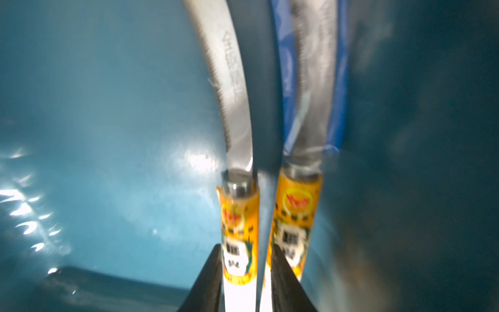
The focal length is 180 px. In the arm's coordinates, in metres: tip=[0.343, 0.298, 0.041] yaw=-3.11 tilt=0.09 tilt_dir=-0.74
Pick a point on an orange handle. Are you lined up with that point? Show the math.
Orange handle: at (240, 209)
Going straight down, the gripper lands at: (246, 252)
Gap right in the image ~ -0.003 m
Gap up in the image ~ 0.027 m
Image right, in the arm's axes = (cos(yaw), sin(yaw)) = (cos(-3.11), sin(-3.11)) = (-1.000, -0.032)
Image up, in the arm's axes = (-sin(yaw), cos(yaw)) = (0.032, -1.000)
Move = gap right * image right + gap up * image up = -0.003 * (-1.000, -0.032) + 0.027 * (0.032, -1.000) = (0.004, -0.027) m
Goal = tip + move = (0.343, 0.298) + (0.004, -0.027) = (0.347, 0.271) m
Distance to move = sqrt(0.004**2 + (-0.027)**2) = 0.027 m
Lined up (within 0.02 m)? 0.027 >= 0.02, so no
